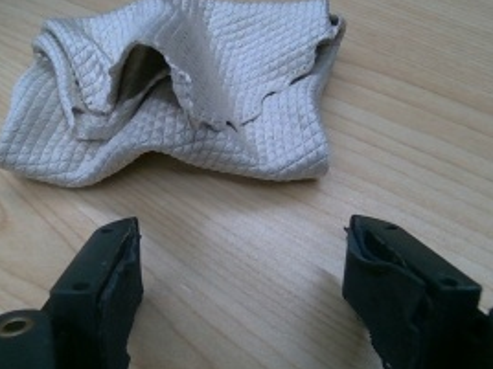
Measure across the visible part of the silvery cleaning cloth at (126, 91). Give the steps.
Actual size ≈ 9.6 cm
Edge pixels: (13, 91), (319, 91)
Apparent size = 319 − 13 = 306 px
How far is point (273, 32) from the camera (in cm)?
14.0
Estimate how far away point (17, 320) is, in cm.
6.4
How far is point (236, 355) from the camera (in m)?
0.10
